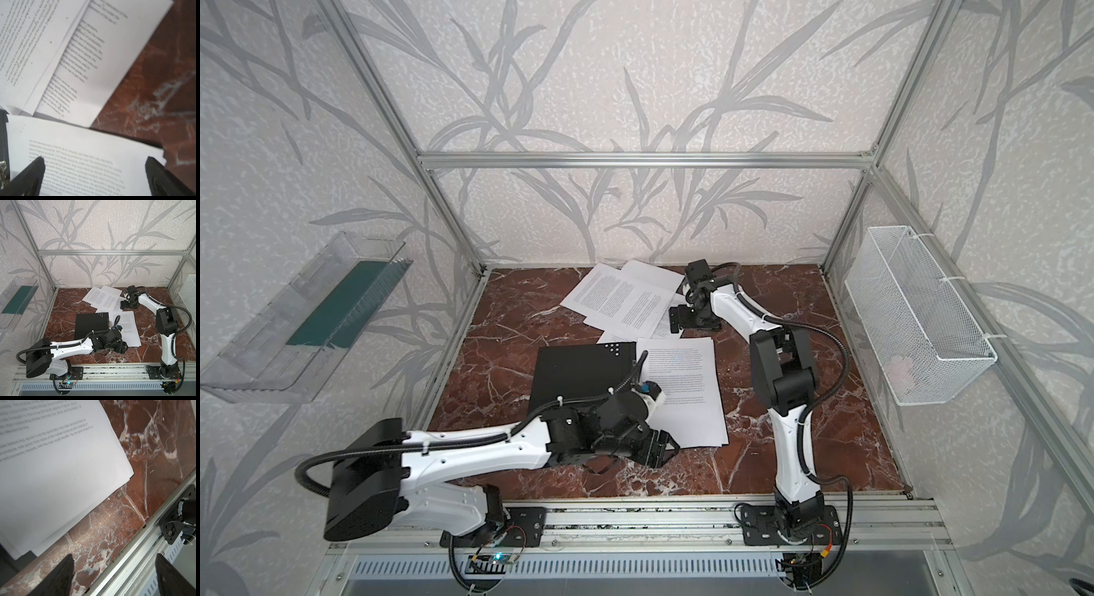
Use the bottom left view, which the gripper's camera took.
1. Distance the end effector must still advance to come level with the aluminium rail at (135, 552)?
99mm.
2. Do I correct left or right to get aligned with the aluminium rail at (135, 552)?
Right.
